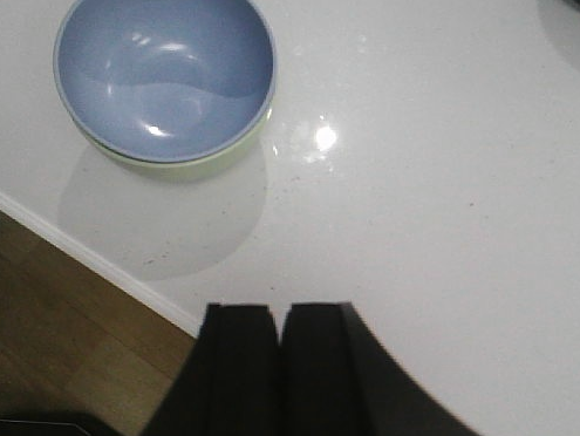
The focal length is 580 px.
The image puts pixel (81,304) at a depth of 44 inches.
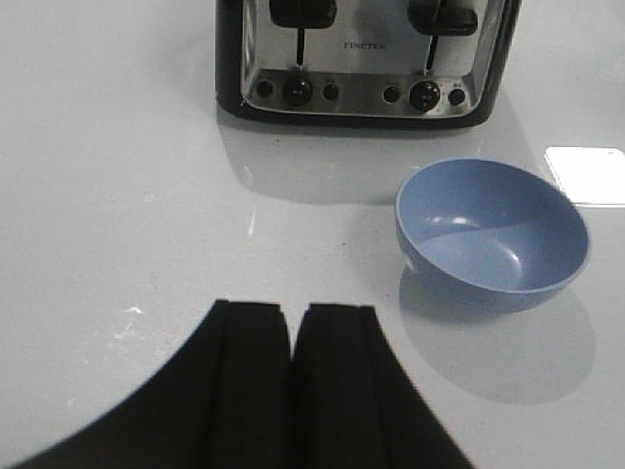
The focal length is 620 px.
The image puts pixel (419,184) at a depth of 19 inches.
